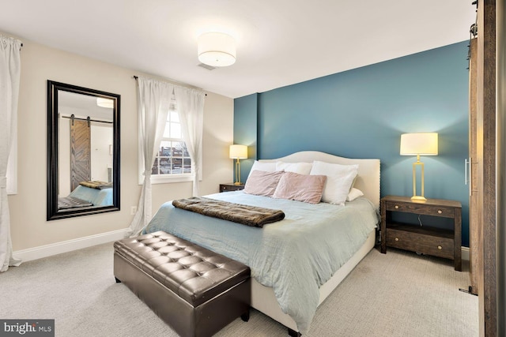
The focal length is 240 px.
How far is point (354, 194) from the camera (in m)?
3.043
